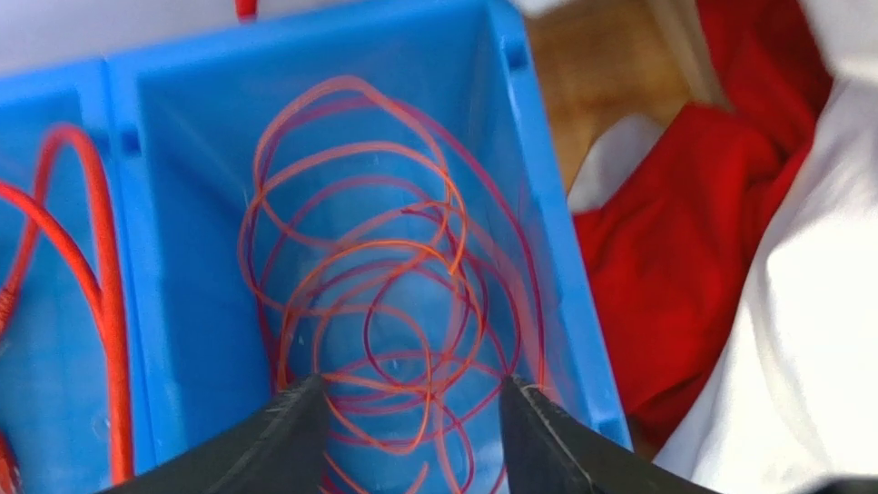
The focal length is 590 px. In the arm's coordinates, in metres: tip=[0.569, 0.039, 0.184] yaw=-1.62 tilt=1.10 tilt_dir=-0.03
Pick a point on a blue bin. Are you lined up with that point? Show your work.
Blue bin: pixel (436, 49)
Where the gripper would land, going straight down: (429, 420)
Gap right in the picture ≈ 0.006 m
Gap up in the picture ≈ 0.139 m
Picture right, in the arm's axes = (cos(yaw), sin(yaw)) = (cos(-1.62), sin(-1.62)) = (-0.049, -0.999)
Picture up, in the arm's axes = (-sin(yaw), cos(yaw)) = (0.999, -0.049)
Move = gap right × picture right + gap up × picture up = 0.006 × (-0.049, -0.999) + 0.139 × (0.999, -0.049) = (0.139, -0.013) m
New position = tip + move = (0.569, 0.039) + (0.139, -0.013) = (0.708, 0.026) m
Distance to move = √(0.139² + (-0.013)²) = 0.140 m
Lined up (within 0.02 m)? 0.140 ≥ 0.02, so no
